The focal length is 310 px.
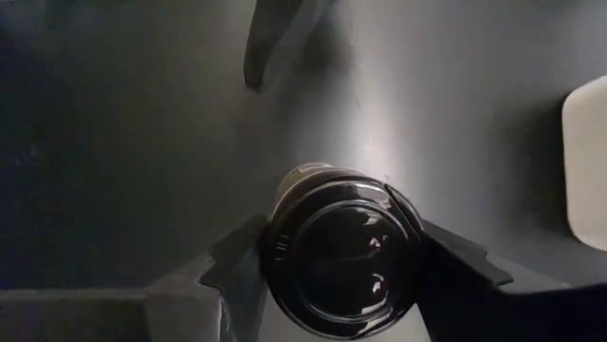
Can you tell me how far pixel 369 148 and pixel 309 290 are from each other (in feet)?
0.546

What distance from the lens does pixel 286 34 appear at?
0.392 ft

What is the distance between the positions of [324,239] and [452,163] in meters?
0.189

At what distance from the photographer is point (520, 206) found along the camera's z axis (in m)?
0.232

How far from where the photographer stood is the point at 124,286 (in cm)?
22.1

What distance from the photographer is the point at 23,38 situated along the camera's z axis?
228mm

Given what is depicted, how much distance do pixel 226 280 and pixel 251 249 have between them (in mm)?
16

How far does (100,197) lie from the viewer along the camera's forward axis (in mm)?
224

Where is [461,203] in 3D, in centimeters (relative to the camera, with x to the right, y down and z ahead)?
(11.6, 2.3, 23.1)

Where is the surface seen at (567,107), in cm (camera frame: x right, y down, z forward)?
(19.2, -4.8, 22.5)

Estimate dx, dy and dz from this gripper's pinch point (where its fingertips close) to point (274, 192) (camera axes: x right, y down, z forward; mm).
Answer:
(-35, -4, 118)

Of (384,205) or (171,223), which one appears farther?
(171,223)

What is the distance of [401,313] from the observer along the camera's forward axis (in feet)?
0.269

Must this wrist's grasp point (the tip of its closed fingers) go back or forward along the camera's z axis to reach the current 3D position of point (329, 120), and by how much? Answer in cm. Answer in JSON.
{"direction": "forward", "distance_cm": 12.2}

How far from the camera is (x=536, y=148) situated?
0.235 m

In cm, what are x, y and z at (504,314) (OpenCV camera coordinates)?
(3.7, 2.6, 5.7)

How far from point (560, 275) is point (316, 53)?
25.0cm

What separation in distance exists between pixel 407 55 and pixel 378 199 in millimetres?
194

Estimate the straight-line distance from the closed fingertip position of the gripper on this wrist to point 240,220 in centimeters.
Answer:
13.2

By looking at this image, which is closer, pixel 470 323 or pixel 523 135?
pixel 470 323

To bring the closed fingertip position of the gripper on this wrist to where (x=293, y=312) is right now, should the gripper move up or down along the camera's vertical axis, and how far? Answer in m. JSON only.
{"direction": "down", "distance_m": 0.018}

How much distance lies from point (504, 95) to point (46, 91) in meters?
0.347

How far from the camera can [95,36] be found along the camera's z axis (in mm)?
229

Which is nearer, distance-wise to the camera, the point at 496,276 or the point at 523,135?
the point at 496,276

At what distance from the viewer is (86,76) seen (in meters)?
0.228
